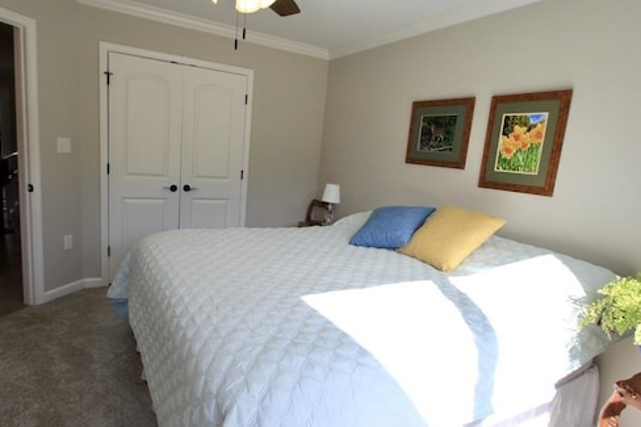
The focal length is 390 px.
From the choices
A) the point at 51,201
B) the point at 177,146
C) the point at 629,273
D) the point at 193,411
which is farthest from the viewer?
the point at 177,146

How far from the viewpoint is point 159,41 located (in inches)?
130

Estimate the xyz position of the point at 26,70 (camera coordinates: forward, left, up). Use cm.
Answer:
(262, 206, 100)

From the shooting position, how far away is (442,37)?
2978 millimetres

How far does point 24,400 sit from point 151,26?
288 cm

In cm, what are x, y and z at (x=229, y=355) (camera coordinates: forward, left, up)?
(110, 26, -41)

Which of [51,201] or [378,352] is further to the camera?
[51,201]

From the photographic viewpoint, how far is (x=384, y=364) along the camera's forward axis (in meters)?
1.15

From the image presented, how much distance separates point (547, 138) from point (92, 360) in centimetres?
300

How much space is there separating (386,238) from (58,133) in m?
2.58

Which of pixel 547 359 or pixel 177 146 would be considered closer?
pixel 547 359

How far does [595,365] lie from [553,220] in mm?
793

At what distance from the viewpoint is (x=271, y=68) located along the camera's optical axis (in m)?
3.88

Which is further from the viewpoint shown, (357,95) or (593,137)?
(357,95)

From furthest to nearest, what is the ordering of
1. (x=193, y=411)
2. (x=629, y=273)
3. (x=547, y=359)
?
(x=629, y=273) > (x=547, y=359) > (x=193, y=411)

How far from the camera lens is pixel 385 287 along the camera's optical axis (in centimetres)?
171

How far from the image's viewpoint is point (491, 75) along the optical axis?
268cm

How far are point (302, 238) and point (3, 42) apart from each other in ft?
17.2

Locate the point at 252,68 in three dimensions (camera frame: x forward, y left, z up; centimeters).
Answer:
(378, 67, 140)

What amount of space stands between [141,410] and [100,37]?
2814 mm

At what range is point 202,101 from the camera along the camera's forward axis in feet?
11.8

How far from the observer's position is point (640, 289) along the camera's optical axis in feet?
4.50

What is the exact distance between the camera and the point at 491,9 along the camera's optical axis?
2.64 metres
